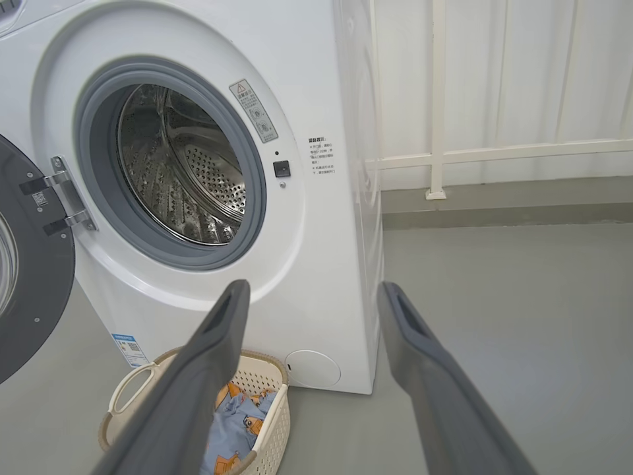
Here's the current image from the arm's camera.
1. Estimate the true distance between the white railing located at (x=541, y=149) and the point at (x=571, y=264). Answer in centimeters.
42.1cm
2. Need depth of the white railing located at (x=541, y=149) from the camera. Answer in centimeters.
109.4cm
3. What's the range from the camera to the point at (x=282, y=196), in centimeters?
46.4cm
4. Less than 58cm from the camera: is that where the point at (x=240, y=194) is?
nope
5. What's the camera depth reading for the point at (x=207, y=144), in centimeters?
76.8cm
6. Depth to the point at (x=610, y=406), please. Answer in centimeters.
54.0cm
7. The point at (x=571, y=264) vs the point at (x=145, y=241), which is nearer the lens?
the point at (x=145, y=241)
